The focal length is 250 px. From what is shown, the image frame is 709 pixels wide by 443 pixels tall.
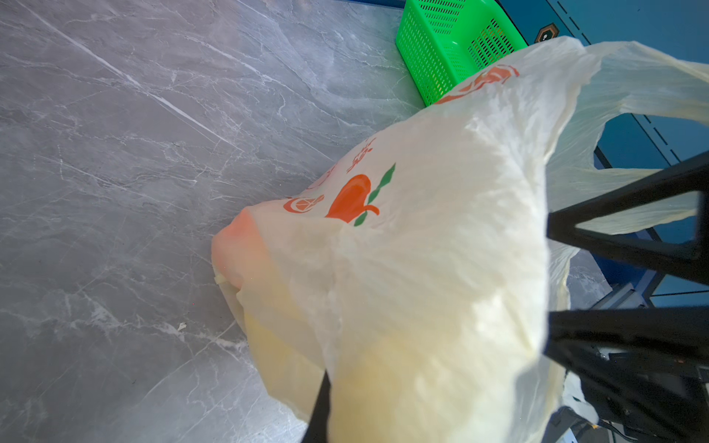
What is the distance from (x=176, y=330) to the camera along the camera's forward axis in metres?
0.248

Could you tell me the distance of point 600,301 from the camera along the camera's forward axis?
467mm

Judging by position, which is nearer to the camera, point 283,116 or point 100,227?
point 100,227

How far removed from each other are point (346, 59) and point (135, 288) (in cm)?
46.0

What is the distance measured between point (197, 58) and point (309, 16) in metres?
0.235

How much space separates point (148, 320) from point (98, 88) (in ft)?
0.897

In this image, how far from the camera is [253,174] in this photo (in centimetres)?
33.0

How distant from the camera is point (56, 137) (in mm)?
271

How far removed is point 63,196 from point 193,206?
0.389 ft

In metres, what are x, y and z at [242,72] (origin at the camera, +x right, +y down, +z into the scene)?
(-0.159, -0.208, 0.382)

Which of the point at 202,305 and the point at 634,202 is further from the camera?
the point at 202,305

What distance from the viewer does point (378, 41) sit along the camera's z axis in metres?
0.523

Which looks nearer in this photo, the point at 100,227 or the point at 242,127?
the point at 100,227

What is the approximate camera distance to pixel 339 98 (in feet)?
1.407

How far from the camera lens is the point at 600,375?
9.0cm

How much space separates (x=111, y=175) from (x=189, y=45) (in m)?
0.216

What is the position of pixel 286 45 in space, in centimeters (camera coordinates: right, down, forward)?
(-10.3, -27.9, 43.2)

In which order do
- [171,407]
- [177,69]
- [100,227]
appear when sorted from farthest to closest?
[177,69]
[100,227]
[171,407]

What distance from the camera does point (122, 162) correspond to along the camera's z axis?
28.4 cm

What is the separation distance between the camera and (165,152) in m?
0.303

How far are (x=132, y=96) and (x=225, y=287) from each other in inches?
10.19

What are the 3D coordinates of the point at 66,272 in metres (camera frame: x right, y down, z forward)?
(-0.266, 0.050, 0.236)

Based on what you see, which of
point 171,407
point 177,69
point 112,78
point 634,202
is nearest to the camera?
point 634,202
